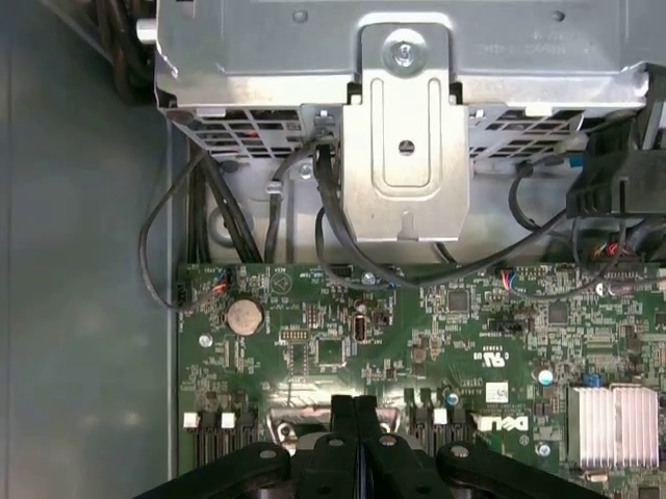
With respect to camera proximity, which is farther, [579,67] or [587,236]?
[587,236]

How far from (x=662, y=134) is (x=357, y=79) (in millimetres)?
123

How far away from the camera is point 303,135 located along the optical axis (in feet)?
0.654

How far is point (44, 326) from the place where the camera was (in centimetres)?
12.6

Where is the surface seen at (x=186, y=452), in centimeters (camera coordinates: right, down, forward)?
(-8.2, 11.4, 23.5)

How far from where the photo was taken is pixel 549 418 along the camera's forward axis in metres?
0.237

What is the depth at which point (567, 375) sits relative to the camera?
0.237 metres

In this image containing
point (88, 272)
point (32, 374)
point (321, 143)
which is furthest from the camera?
point (321, 143)

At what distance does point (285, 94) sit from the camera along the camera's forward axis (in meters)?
0.160

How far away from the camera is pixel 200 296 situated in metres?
0.239

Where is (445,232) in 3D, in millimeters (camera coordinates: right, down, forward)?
(44, -8, 157)

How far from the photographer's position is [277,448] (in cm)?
10.9

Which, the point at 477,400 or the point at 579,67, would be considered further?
the point at 477,400

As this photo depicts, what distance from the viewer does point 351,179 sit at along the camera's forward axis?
0.157m

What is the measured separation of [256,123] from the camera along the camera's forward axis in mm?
183

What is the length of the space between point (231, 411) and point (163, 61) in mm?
183

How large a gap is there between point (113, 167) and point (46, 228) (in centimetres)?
5.4

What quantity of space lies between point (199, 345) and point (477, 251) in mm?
175

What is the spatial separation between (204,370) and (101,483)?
81 millimetres

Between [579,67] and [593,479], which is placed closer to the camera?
[579,67]

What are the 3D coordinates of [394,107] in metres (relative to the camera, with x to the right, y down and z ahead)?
(0.025, -0.056, 0.158)

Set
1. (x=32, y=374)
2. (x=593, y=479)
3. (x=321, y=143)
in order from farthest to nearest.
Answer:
1. (x=593, y=479)
2. (x=321, y=143)
3. (x=32, y=374)

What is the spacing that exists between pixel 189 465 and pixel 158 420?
38 millimetres
